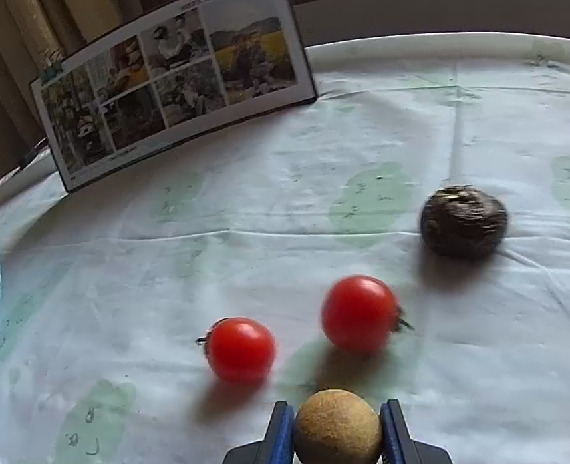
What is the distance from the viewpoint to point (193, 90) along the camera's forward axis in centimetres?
37.7

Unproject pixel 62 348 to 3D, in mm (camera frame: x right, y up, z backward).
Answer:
(-137, -63, -214)

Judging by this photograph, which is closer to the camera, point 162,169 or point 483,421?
point 483,421

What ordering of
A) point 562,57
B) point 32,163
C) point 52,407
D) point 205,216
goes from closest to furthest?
point 52,407 < point 205,216 < point 562,57 < point 32,163

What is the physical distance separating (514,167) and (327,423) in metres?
0.187

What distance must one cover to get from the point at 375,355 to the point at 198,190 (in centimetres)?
19.8

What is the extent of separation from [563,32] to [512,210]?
1.872 feet

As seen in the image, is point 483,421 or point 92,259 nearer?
point 483,421

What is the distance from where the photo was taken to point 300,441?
101 mm

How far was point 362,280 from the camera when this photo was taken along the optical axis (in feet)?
0.482

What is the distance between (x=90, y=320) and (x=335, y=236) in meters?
0.153

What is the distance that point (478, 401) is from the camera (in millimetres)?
117

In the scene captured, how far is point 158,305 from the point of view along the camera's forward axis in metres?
0.211

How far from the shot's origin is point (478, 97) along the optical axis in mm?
287

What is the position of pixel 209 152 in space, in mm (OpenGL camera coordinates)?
(-66, 70, -348)

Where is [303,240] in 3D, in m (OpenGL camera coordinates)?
(0.010, -0.004, -0.213)

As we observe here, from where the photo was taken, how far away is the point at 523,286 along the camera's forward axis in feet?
0.479

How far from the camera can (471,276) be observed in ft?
0.524

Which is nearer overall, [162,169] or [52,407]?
[52,407]

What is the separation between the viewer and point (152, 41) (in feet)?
1.185

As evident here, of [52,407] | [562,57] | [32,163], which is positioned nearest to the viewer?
[52,407]

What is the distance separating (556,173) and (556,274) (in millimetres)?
82

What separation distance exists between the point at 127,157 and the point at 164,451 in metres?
0.333
